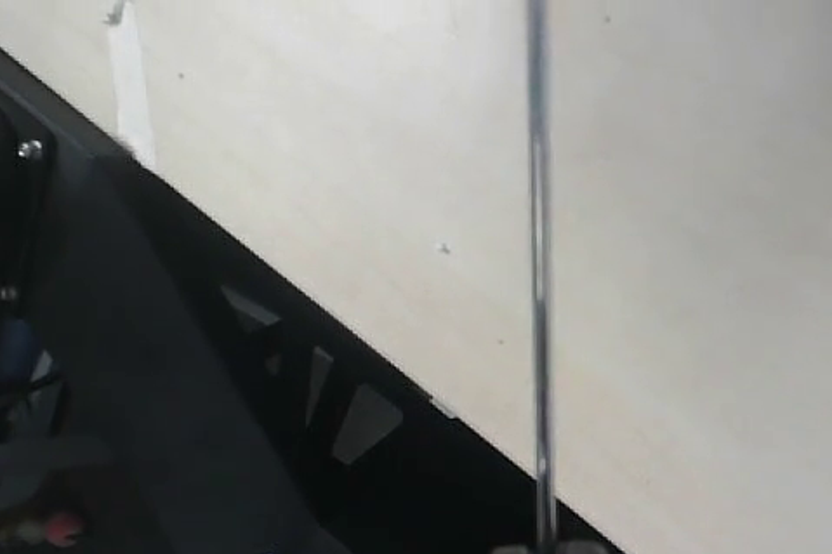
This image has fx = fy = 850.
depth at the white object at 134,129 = 35.8 cm
